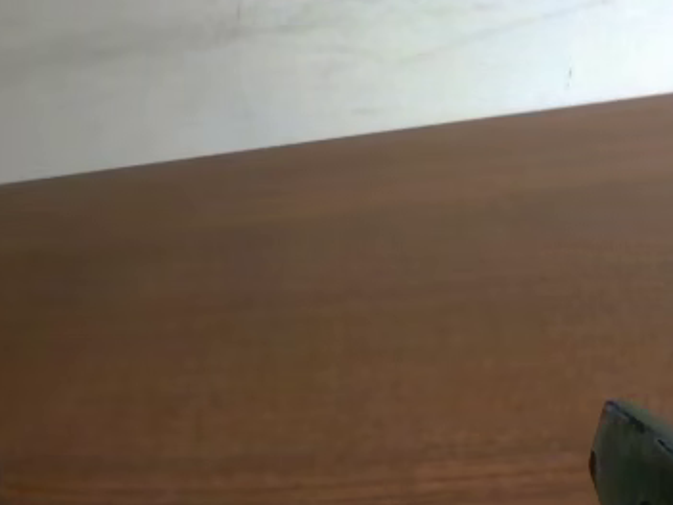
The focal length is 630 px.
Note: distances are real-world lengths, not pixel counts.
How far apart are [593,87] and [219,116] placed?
35.8 centimetres

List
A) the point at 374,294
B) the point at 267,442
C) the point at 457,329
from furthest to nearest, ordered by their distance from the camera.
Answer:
the point at 374,294
the point at 457,329
the point at 267,442

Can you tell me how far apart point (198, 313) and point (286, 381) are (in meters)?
0.099

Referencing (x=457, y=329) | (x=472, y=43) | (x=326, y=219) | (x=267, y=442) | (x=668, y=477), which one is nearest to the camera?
(x=668, y=477)

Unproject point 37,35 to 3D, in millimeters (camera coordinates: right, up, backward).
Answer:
(-295, 213, -583)

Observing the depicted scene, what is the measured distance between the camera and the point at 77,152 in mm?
652

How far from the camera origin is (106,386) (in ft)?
1.232

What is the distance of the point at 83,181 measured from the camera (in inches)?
25.59

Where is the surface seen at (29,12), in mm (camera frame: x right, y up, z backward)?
(-297, 232, -570)

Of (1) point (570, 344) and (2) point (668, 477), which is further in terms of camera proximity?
(1) point (570, 344)

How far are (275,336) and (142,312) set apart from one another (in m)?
0.109

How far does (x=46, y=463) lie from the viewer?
1.089 ft

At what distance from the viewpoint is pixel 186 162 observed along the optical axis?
64.6cm

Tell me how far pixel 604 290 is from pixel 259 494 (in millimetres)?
230

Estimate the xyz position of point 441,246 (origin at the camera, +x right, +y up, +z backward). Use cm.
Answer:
(7.3, 0.5, -44.3)

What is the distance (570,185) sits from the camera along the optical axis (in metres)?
0.481

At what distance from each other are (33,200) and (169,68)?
0.203 meters

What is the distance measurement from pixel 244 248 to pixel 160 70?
23.2cm

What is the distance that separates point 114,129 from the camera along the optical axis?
2.083 ft

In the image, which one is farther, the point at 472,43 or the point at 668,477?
the point at 472,43

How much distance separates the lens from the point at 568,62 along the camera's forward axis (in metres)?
0.571

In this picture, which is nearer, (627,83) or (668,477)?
(668,477)

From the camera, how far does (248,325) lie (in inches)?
15.88
